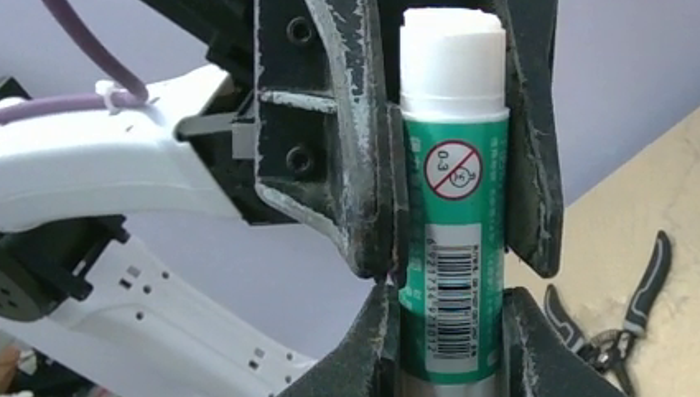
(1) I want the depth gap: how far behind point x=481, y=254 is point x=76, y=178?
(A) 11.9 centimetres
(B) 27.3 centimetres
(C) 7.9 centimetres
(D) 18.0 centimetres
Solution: (B)
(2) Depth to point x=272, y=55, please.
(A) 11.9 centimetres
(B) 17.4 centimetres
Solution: (B)
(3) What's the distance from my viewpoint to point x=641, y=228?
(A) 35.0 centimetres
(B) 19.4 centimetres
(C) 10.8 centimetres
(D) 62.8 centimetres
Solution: (D)
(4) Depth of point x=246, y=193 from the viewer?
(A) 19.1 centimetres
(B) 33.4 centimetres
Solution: (B)
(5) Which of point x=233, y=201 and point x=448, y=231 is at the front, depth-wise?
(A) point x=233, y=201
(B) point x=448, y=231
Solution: (B)
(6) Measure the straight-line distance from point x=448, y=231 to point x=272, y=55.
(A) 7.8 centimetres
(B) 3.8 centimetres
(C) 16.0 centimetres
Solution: (A)
